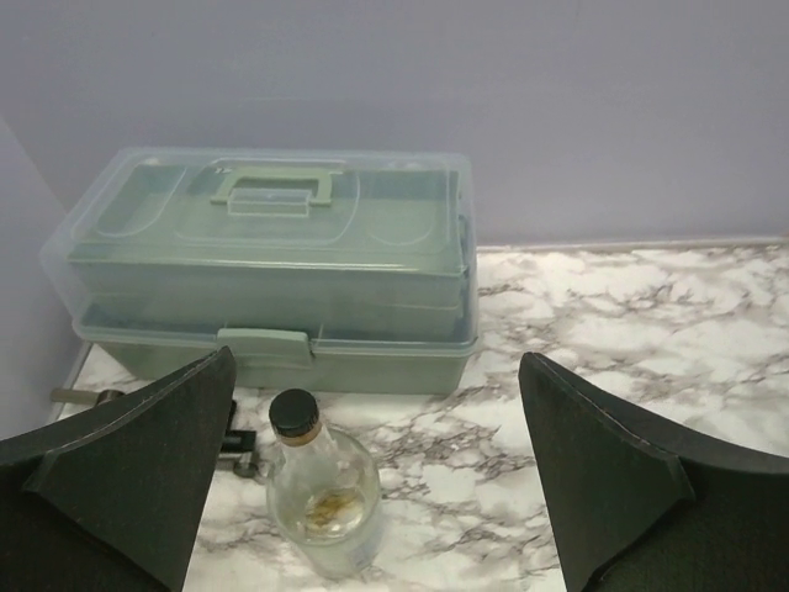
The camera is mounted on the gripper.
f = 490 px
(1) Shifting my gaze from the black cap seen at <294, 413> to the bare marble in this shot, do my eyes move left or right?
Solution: right
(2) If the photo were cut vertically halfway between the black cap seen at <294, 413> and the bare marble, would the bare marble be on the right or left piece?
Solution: right
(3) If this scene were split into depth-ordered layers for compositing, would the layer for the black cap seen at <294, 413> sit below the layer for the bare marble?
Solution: no
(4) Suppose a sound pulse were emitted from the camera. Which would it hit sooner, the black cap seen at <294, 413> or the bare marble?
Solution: the black cap
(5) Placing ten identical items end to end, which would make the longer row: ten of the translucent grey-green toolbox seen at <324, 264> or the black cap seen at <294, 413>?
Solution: the translucent grey-green toolbox
